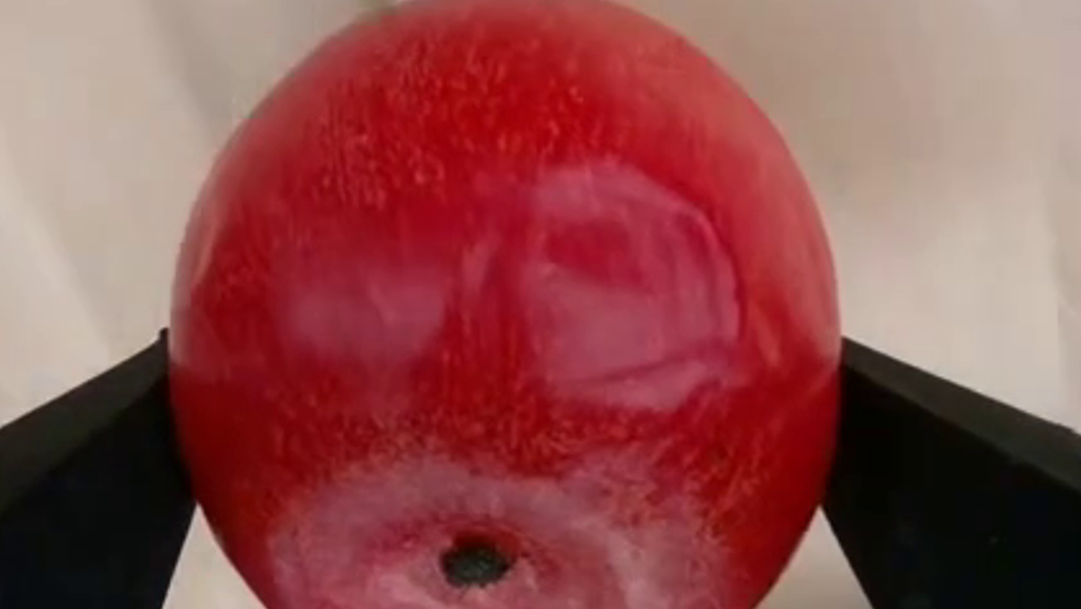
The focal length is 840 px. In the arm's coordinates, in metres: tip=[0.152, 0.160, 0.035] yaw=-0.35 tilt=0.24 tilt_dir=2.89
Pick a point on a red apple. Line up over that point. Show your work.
Red apple: pixel (504, 329)
Going straight down, the gripper lands at: (511, 355)
Gap right in the picture ≈ 0.003 m
Gap up in the picture ≈ 0.022 m
Picture right, in the arm's axes = (cos(yaw), sin(yaw)) = (cos(-0.35), sin(-0.35)) = (0.939, -0.343)
Picture up, in the arm's axes = (-sin(yaw), cos(yaw)) = (0.343, 0.939)
Move = gap right × picture right + gap up × picture up = 0.003 × (0.939, -0.343) + 0.022 × (0.343, 0.939) = (0.010, 0.020) m
Goal = tip + move = (0.152, 0.160) + (0.010, 0.020) = (0.162, 0.180) m
Distance to move = √(0.010² + 0.020²) = 0.022 m
Lined up before the move (within 0.02 m)? 0.022 ≥ 0.02, so no
